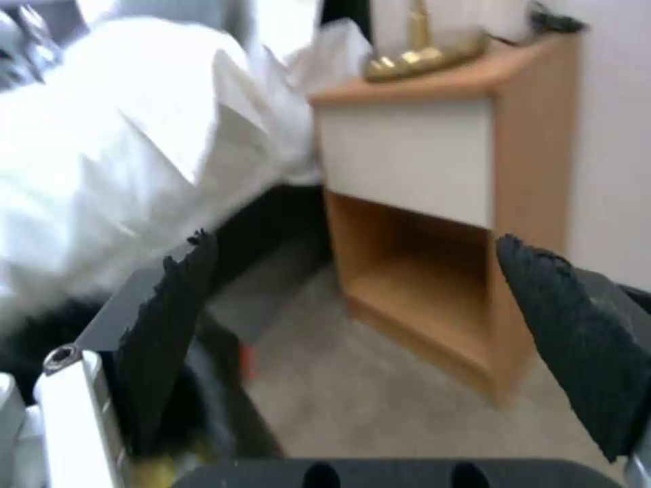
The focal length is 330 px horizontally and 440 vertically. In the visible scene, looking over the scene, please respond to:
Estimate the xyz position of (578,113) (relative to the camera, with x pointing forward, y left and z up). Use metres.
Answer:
(0.597, -0.459, 0.178)

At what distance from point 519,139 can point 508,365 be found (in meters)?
0.31

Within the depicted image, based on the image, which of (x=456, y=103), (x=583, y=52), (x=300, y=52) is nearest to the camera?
(x=456, y=103)

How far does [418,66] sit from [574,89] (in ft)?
0.98

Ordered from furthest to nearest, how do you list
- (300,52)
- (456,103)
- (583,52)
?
(300,52), (583,52), (456,103)

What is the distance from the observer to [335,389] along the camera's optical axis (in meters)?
0.70

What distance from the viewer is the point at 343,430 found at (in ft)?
2.06

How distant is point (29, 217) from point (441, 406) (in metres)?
0.69

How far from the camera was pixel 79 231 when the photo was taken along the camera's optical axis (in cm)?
49.2

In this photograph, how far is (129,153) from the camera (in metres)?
0.52

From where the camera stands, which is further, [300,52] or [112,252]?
[300,52]

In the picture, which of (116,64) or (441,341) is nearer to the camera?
(116,64)

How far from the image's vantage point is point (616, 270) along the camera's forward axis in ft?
2.06

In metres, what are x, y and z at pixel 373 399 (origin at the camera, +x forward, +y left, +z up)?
(0.658, -0.096, -0.232)

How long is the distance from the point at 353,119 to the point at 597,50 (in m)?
0.41

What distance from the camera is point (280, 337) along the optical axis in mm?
865

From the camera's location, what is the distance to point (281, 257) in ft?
3.05

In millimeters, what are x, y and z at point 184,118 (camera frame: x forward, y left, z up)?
(509, 217, 145)

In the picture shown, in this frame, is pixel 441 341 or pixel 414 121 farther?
pixel 441 341

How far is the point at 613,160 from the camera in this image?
1.903ft

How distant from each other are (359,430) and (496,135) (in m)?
0.44

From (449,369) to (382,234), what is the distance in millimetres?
335

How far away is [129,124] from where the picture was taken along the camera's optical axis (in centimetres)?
51.8
